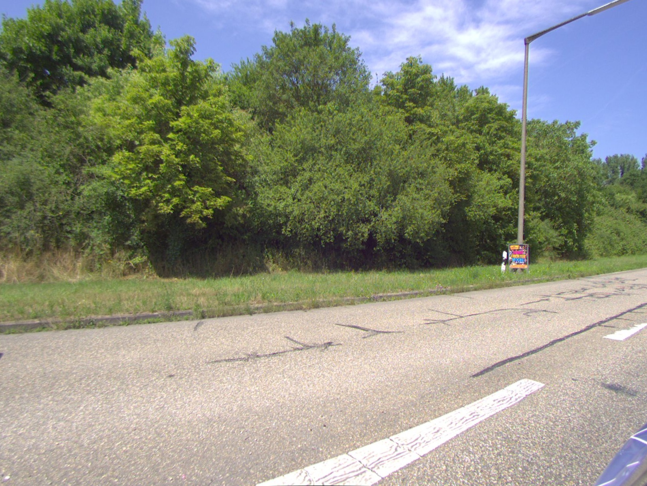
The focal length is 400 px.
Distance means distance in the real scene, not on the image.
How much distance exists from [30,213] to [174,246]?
4117mm

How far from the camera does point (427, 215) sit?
49.1 feet

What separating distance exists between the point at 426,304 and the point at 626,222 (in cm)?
4632

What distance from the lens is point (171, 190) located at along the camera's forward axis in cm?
1169

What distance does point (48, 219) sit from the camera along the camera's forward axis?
1234cm

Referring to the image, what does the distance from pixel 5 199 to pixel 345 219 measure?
34.6ft

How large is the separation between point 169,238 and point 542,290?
11758 mm

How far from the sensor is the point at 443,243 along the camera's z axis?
19.7m

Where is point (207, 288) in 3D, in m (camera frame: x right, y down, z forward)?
(-2.59, 0.99, 8.99)

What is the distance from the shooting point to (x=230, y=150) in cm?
1669

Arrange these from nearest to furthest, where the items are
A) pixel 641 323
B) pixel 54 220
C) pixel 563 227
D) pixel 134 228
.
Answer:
pixel 641 323 → pixel 134 228 → pixel 54 220 → pixel 563 227

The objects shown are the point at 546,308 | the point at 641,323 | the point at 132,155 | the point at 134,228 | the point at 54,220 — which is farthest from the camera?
the point at 54,220

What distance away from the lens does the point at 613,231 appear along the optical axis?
3854 centimetres

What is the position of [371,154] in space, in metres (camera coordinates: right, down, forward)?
(1.85, -3.27, 15.43)

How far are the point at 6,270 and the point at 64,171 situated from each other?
12.2 feet

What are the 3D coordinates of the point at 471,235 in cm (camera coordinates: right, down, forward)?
(793, -42, 2147)

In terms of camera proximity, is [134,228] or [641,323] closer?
[641,323]

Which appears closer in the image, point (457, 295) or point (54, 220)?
point (457, 295)

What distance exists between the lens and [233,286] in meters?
9.72

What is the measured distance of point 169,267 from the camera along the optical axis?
44.1ft

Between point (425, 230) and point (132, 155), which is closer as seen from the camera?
point (132, 155)

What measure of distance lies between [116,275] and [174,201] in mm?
3259

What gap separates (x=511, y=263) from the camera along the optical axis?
15404mm
